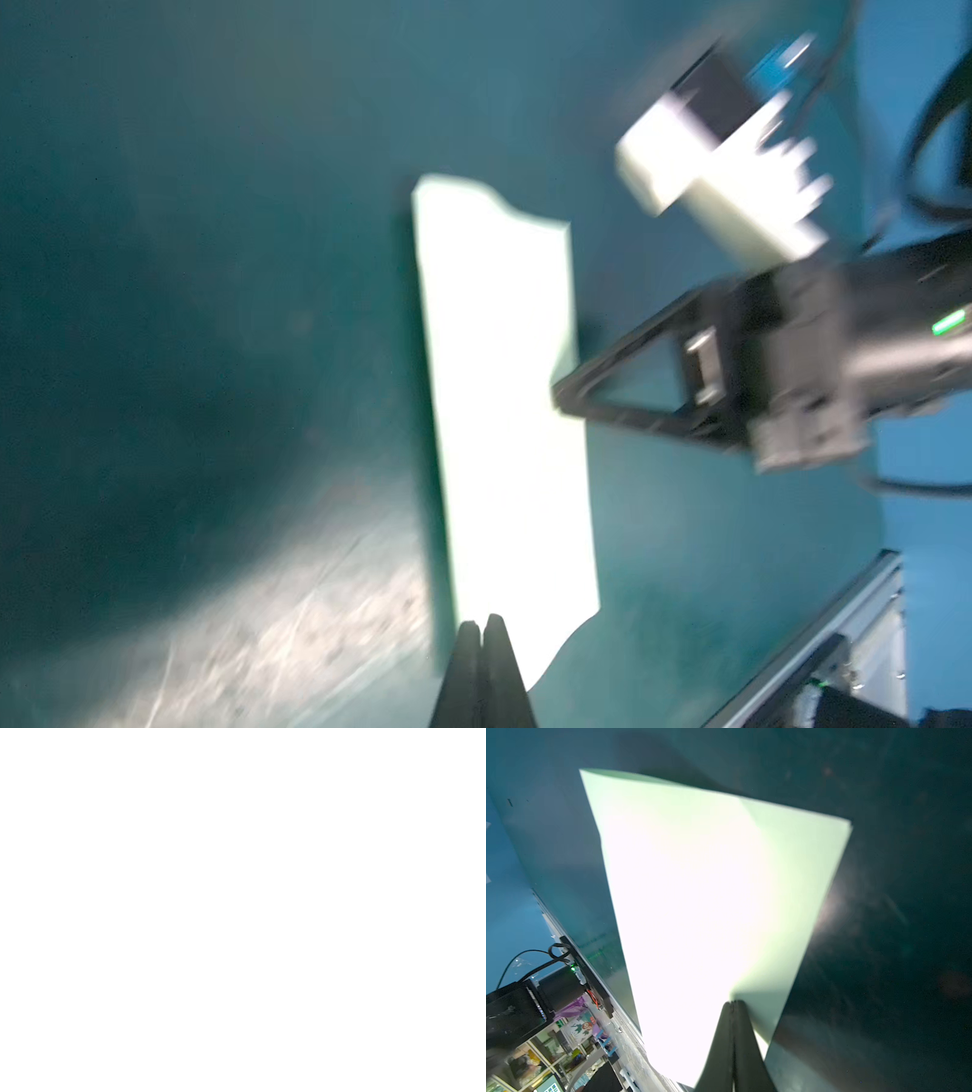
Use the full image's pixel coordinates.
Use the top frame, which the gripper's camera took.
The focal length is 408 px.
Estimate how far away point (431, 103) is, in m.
0.175
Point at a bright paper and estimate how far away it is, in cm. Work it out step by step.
Location: (504, 409)
Edge pixels: (488, 187), (527, 686)
Apparent size = sqrt((527 - 488)^2 + (686 - 187)^2) = 501 px
True size: about 22.4 cm
Distance = focal length * true size / apparent size = 408 * 22.4 / 501 = 18.2 cm
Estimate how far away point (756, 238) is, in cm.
16.5
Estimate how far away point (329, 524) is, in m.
0.150
